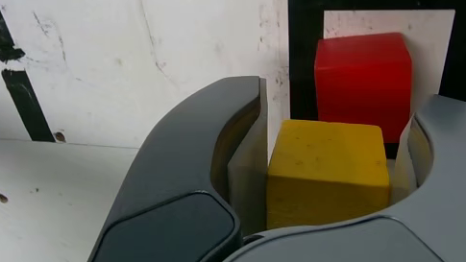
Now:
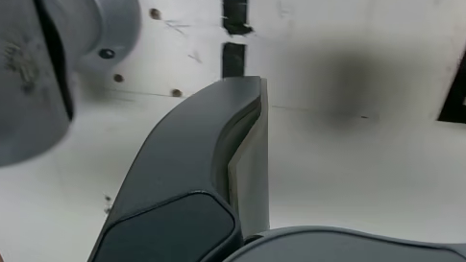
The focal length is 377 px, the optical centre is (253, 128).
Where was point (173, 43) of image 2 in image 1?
out of view
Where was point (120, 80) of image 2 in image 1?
out of view
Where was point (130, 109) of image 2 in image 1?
out of view
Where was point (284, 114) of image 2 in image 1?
[103, 152]
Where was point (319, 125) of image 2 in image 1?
hidden
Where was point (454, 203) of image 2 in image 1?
out of view
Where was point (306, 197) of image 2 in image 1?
hidden
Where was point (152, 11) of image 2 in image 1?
out of view
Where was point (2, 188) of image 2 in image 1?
out of view
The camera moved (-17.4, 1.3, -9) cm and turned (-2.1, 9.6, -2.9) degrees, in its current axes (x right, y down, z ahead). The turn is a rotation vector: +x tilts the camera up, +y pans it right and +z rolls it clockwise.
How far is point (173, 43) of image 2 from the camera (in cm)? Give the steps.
In image 1: out of view, so can't triangulate
Estimated depth ≈ 30.1 cm
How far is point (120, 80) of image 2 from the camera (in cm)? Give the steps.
In image 1: out of view, so can't triangulate
Estimated depth ≈ 32.3 cm
